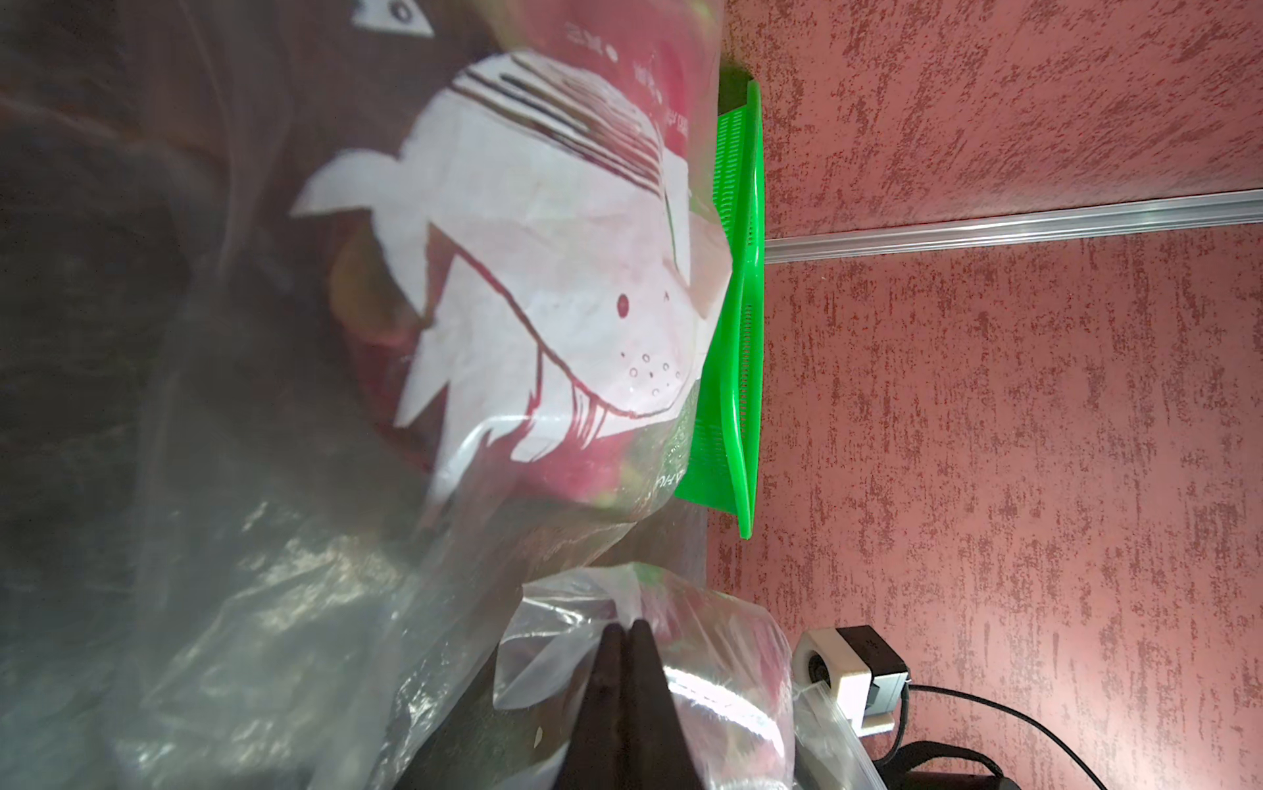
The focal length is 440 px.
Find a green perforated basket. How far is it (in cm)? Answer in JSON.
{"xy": [725, 453], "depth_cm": 28.5}
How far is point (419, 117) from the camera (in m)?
0.070
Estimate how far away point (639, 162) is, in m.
0.104
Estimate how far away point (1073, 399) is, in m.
0.692
